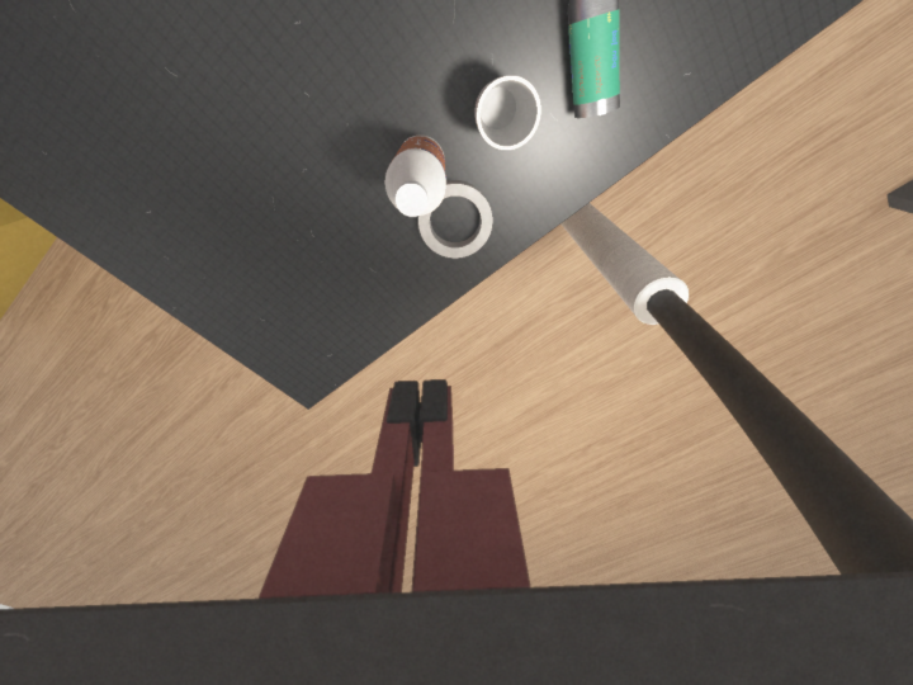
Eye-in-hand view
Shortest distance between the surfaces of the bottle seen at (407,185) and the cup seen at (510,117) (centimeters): 5.3 cm
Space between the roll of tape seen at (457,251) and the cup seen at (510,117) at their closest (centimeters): 6.6 cm
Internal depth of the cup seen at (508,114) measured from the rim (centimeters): 9.8 cm
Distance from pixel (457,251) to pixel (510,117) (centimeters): 19.0 cm
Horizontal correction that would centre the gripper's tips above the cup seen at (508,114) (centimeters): 9.1 cm
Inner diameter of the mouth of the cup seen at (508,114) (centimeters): 6.3 cm
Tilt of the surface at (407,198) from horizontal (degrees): 0°
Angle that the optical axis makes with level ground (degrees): 56°
